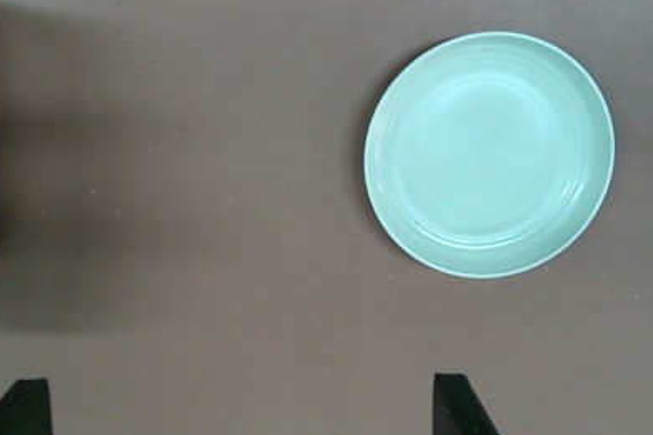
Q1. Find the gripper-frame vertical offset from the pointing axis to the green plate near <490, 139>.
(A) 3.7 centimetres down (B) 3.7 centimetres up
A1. (B) 3.7 centimetres up

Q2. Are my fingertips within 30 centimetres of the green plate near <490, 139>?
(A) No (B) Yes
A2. (A) No

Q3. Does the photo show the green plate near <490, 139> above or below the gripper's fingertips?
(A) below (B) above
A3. (B) above

